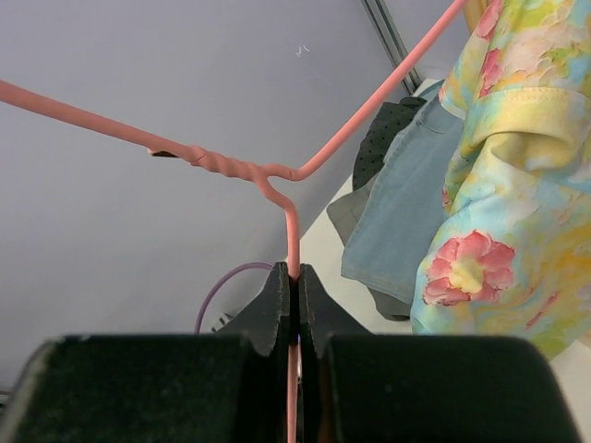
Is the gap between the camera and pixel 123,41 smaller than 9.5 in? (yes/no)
No
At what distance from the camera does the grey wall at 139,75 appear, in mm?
That's 569 mm.
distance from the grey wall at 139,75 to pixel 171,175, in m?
It's about 0.18 m.
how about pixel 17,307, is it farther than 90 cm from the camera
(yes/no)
No
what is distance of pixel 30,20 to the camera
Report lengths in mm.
It's about 475 mm away.
